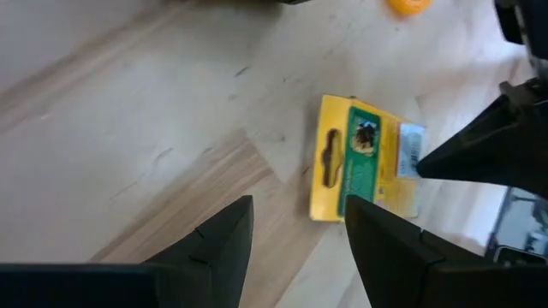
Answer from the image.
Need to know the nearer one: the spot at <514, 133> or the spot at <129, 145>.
The nearer one is the spot at <129, 145>.
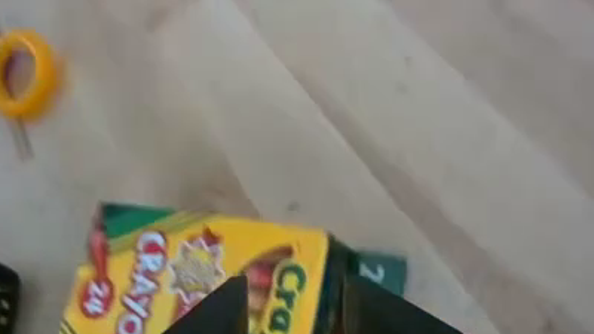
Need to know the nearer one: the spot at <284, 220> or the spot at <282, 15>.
The nearer one is the spot at <284, 220>.
